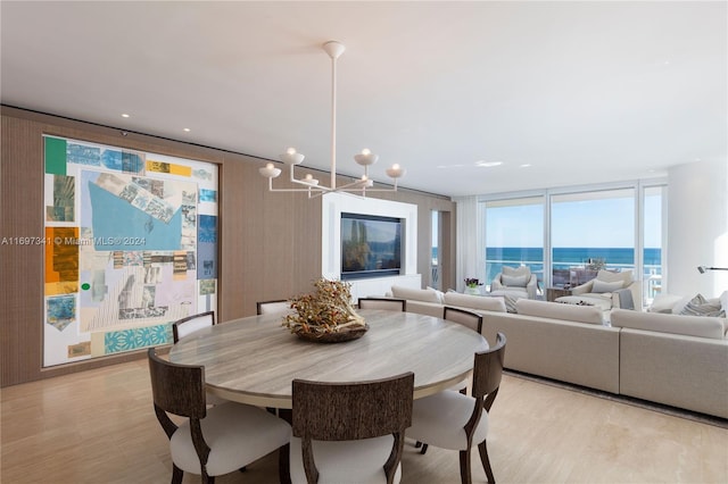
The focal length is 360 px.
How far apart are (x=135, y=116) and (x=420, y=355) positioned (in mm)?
3509

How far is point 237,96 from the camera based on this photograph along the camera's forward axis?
3018mm

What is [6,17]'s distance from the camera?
196cm

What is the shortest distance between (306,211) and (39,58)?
3498 millimetres

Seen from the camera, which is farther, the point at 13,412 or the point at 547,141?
the point at 547,141

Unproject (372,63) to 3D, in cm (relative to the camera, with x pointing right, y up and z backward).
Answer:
(6, 123, -246)

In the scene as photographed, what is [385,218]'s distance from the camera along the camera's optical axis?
7133 millimetres

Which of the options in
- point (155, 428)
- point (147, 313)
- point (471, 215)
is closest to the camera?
point (155, 428)

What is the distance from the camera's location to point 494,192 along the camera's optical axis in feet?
28.0

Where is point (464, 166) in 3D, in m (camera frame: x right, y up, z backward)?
(1.58, 1.19, -5.62)

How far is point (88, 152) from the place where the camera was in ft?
12.0

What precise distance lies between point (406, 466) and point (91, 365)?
135 inches

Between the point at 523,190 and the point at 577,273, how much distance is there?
6.92 ft

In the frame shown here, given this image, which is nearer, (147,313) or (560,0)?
(560,0)

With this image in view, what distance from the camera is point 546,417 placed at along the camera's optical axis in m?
2.75

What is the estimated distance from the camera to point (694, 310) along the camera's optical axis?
344cm

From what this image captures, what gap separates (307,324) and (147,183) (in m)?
3.14

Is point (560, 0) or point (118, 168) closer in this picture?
point (560, 0)

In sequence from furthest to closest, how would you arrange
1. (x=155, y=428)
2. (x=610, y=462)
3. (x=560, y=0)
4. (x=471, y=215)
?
(x=471, y=215) → (x=155, y=428) → (x=610, y=462) → (x=560, y=0)

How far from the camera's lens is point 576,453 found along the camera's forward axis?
228cm

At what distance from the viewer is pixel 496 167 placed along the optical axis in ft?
18.7

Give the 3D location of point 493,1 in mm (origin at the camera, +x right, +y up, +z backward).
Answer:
(653, 1217, -1815)

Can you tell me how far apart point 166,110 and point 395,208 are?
4.63 metres
